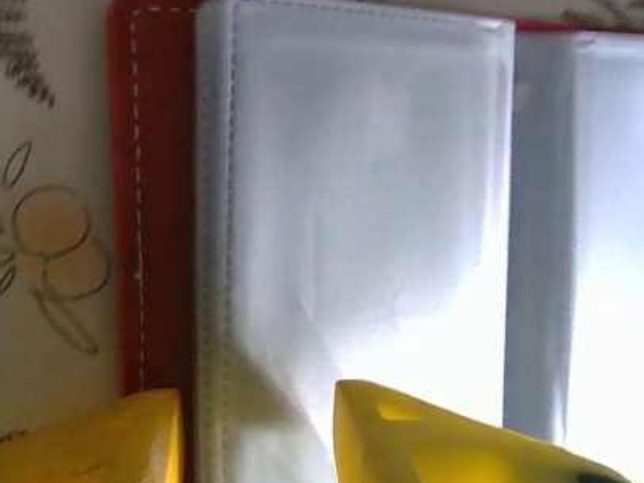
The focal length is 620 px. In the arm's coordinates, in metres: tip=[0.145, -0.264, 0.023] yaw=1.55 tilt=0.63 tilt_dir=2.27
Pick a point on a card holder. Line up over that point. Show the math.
Card holder: pixel (353, 171)
Going straight down, the gripper lands at: (255, 412)
Error right in the image ≈ 0.016 m
Error up in the image ≈ 0.036 m
Image right, in the arm's axes = (cos(yaw), sin(yaw)) = (cos(1.55), sin(1.55)) = (0.021, 1.000)
Image up, in the arm's axes = (-sin(yaw), cos(yaw)) = (-1.000, 0.021)
Move = error right × image right + error up × image up = 0.016 × (0.021, 1.000) + 0.036 × (-1.000, 0.021) = (-0.036, 0.017) m
Goal = tip + move = (0.145, -0.264) + (-0.036, 0.017) = (0.109, -0.247) m
Length of the move = √((-0.036)² + 0.017²) = 0.040 m
Lined up before the move (within 0.02 m)? 0.040 ≥ 0.02, so no
